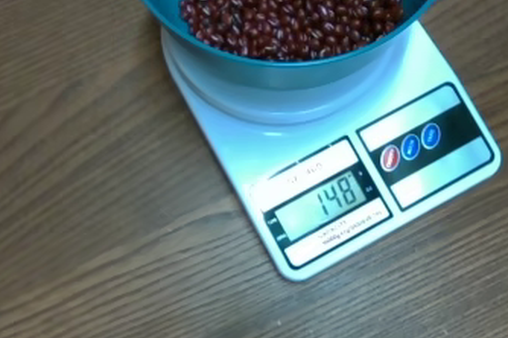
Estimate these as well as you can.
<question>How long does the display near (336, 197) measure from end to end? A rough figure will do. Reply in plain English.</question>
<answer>I'd guess 51 mm.</answer>
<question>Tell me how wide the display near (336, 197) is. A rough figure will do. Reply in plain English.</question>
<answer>About 21 mm across.</answer>
